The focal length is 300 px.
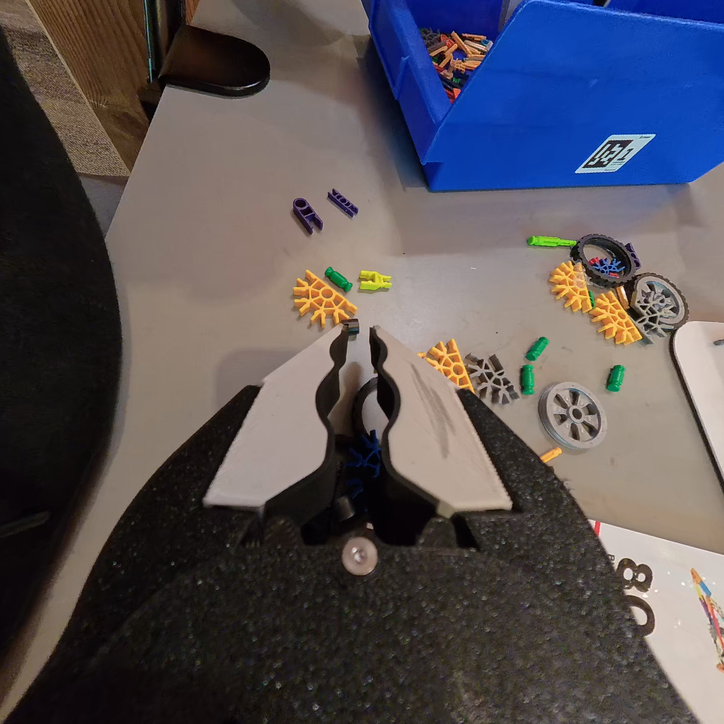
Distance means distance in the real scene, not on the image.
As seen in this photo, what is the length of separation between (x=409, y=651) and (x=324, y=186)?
233 mm

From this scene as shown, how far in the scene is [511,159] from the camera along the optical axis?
206 mm

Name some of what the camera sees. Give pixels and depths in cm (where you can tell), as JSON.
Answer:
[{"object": "yellow fan connector", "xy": [321, 299], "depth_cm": 17.2}, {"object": "black tyre ring", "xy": [362, 403]}, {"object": "white board", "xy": [701, 376], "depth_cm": 20.3}, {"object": "grey table", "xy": [219, 219], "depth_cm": 18.5}, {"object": "grey wheel", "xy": [572, 414], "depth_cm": 18.0}, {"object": "blue snowflake connector", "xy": [364, 456], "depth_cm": 14.4}]

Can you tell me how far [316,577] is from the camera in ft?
0.16

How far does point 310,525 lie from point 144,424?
9.0 centimetres

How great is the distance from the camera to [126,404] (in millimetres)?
143

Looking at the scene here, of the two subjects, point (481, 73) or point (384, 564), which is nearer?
point (384, 564)

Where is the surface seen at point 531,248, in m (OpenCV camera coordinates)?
(0.124, -0.083, 0.221)

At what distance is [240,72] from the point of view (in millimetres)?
221

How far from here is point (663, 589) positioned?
0.15 m

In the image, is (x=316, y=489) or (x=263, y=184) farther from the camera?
(x=263, y=184)

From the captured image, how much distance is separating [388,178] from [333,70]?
0.388ft

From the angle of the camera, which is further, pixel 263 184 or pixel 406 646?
pixel 263 184

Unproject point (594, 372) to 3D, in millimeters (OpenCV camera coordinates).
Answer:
(148, 7, 194)

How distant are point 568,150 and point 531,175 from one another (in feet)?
0.08

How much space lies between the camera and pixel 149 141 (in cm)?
19.5

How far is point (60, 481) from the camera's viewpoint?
0.408 feet

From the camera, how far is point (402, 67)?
19.1cm
